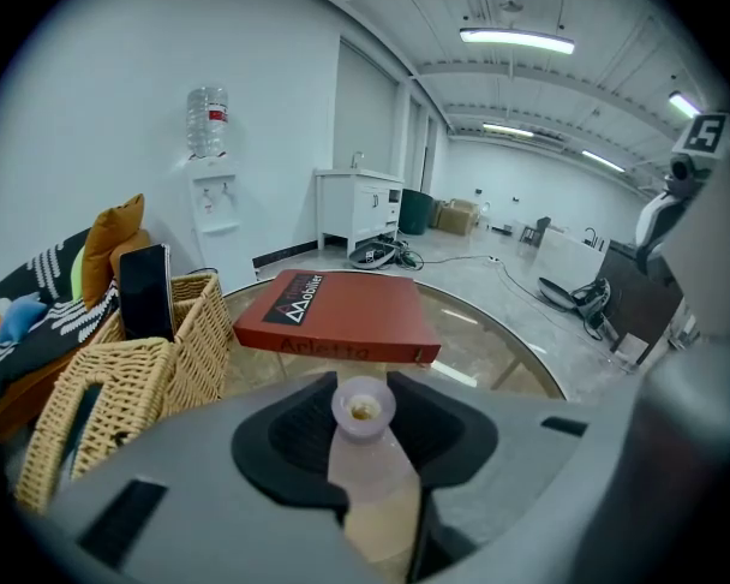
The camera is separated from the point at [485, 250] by 2.490 m.
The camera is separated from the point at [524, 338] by 0.887 m.
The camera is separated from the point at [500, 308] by 1.150 m.
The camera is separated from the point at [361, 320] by 0.234 m.
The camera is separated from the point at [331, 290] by 0.287 m.
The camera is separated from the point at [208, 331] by 0.153 m.
